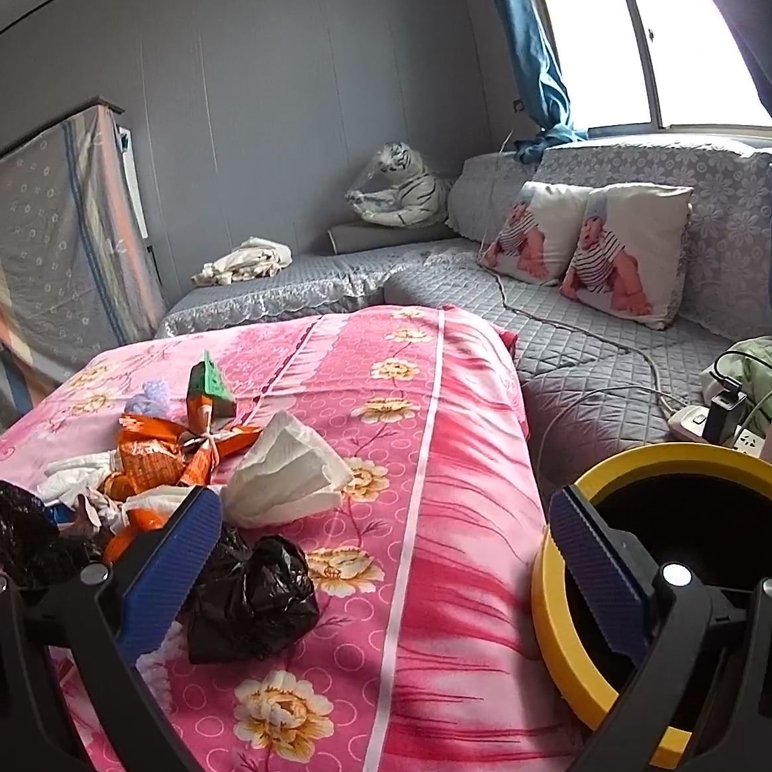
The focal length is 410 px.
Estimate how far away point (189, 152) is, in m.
2.003
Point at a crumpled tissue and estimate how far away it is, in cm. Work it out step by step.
Position in the image: (285, 475)
Endpoints: (244, 455), (319, 513)
Apparent size = √((319 − 244)² + (513 − 455)²) = 95 px
Actual size ≈ 5.9 cm
Distance = focal length × actual size / apparent size = 410 × 5.9 / 95 = 25.5 cm
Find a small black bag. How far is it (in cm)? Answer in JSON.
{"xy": [249, 594], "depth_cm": 14.8}
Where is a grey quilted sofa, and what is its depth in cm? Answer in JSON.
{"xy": [586, 346], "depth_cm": 73.7}
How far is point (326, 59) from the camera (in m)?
1.951
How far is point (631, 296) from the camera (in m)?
0.846
